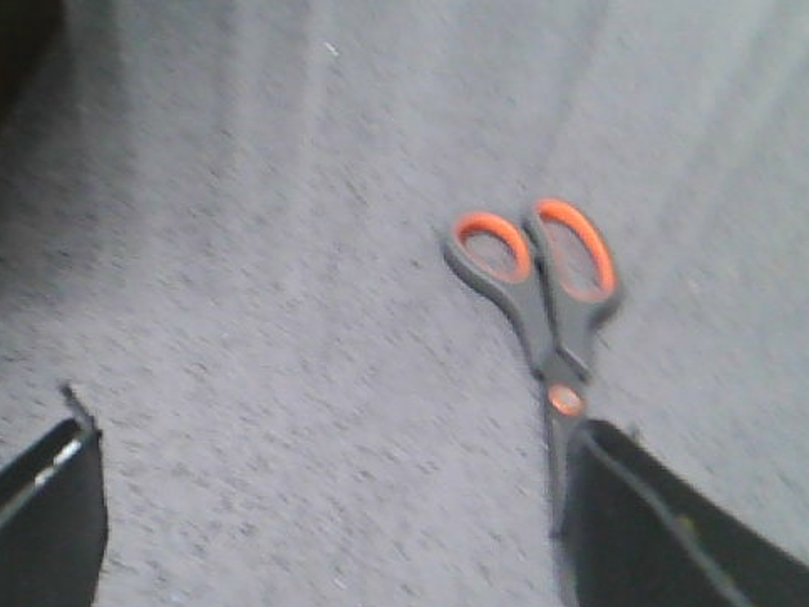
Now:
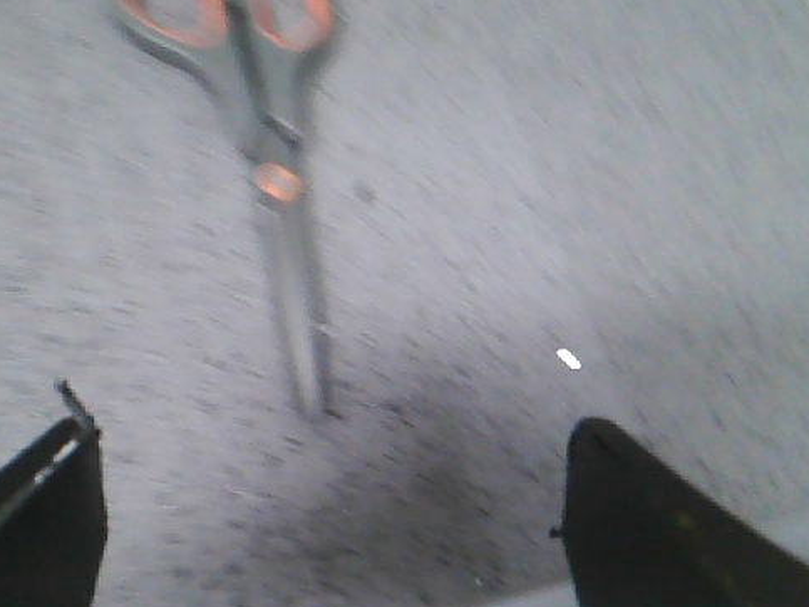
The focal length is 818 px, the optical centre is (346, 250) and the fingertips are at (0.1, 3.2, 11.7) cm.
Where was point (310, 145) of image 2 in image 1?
[591, 381]
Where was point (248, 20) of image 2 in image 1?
[550, 274]
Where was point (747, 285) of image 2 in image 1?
out of view
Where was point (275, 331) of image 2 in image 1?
[545, 522]
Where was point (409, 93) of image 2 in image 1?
[677, 361]
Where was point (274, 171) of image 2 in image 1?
[562, 391]
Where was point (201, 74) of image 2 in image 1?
[509, 304]
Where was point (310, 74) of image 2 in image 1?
[595, 327]
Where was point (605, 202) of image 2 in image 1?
out of view
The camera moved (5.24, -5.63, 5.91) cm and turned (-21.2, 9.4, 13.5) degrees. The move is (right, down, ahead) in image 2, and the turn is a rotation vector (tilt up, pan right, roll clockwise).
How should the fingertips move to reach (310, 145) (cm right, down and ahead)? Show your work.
Match in image 1: (591, 381)
Lens distortion: small
Without the rotation = (591, 381) rotated by (21.2, -9.4, -13.5) degrees = (441, 33)
Disparity in x = 441 - 310 = 131 px
Pixels from centre = 441 - 346 = 95 px
Depth = (focal length * move right - pixels from centre * move ahead) / disparity = (818 * 5.24 - 95 * 5.91) / 131 = (4286.32 - 561.45) / 131 = 3724.87 / 131 = 28.4 cm
Right of the camera = (x - centre x) * depth / focal length = (310 - 346) * 28.4 / 818 = -1.2 cm
Down from the camera = (y - centre y) * depth / focal length = (145 - 250) * 28.4 / 818 = -3.6 cm
Offset = (right, down, depth) - fingertips = (-1.2, -3.6, 28.4) - (0.1, 3.2, 11.7) = (-1.3, -6.8, 16.7) cm
Would closing now pinch that exact spot? no
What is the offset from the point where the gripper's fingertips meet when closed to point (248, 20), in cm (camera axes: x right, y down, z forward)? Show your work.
Match in image 1: (550, 274)
Lens distortion: small
Without the rotation = (550, 274) rotated by (21.2, -9.4, -13.5) degrees = (384, -70)
Disparity in x = 384 - 248 = 136 px
Pixels from centre = 384 - 346 = 38 px
Depth = (focal length * move right - pixels from centre * move ahead) / disparity = (818 * 5.24 - 38 * 5.91) / 136 = (4286.32 - 224.58) / 136 = 4061.74 / 136 = 29.9 cm
Right of the camera = (x - centre x) * depth / focal length = (248 - 346) * 29.9 / 818 = -3.6 cm
Down from the camera = (y - centre y) * depth / focal length = (20 - 250) * 29.9 / 818 = -8.4 cm
Offset = (right, down, depth) - fingertips = (-3.6, -8.4, 29.9) - (0.1, 3.2, 11.7) = (-3.7, -11.6, 18.2) cm
Would closing now pinch that exact spot? no
